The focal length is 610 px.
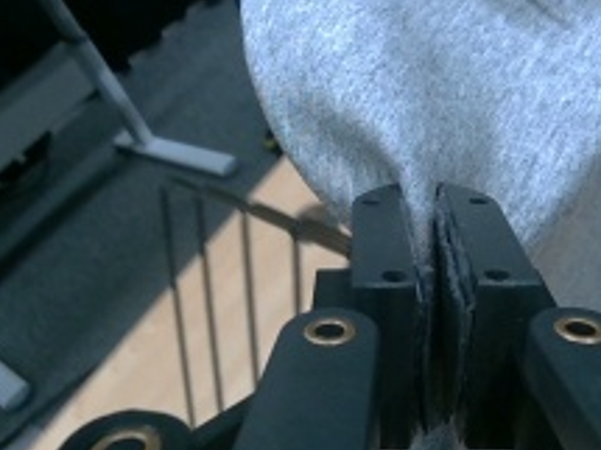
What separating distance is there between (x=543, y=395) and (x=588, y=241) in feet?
0.29

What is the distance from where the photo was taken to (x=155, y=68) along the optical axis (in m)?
2.35

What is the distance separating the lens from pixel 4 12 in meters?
1.10

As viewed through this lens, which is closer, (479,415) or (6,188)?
(479,415)

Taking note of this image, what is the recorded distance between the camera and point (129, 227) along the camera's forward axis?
172.3 centimetres

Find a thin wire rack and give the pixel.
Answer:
[205,275]

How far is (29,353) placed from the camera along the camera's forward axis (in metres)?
1.52

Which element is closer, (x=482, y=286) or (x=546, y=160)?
(x=482, y=286)

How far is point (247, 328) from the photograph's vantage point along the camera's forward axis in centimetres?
47.5

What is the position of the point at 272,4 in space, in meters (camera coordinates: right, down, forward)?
(-0.005, -0.046, 0.130)

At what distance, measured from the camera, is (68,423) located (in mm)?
470

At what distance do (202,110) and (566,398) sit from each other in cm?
203.7

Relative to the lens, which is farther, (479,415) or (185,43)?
(185,43)

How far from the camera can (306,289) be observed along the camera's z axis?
47.8 cm

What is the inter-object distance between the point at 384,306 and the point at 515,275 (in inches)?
0.74

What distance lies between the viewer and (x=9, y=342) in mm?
1567

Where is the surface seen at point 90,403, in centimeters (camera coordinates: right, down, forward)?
(-15.6, 13.6, 47.6)

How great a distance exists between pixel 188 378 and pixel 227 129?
1.50m
